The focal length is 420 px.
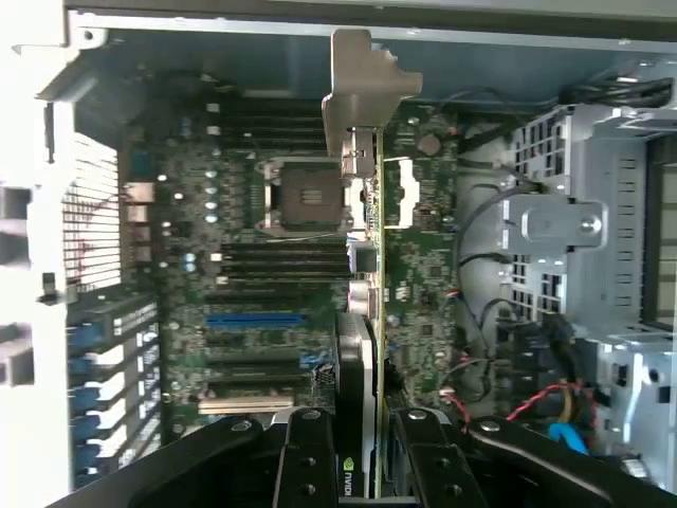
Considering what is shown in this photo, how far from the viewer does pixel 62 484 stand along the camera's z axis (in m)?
0.245

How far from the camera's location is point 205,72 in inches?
13.09

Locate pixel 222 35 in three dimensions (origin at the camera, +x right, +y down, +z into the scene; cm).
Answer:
(-6.9, -13.5, 24.9)

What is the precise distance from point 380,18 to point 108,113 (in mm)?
200

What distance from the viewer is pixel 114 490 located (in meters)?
0.074

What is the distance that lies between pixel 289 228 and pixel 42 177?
198mm

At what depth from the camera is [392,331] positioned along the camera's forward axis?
410mm

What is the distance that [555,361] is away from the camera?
0.338 metres

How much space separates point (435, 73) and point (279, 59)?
12.2 centimetres

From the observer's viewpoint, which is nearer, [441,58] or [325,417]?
[325,417]

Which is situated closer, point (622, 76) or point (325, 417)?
point (325, 417)

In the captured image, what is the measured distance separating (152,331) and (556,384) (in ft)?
1.150

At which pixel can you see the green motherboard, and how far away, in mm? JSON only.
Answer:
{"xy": [254, 306], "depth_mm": 395}

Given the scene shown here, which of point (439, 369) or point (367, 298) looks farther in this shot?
point (439, 369)

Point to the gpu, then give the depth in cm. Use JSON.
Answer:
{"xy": [360, 349], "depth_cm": 13.4}

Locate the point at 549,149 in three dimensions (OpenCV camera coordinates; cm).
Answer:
(18.5, -9.5, 36.0)

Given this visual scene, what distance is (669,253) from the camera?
346 millimetres

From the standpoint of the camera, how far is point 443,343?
41.5 centimetres

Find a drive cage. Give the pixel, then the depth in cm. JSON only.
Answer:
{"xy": [592, 232], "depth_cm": 33.8}

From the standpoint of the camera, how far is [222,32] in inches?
9.57
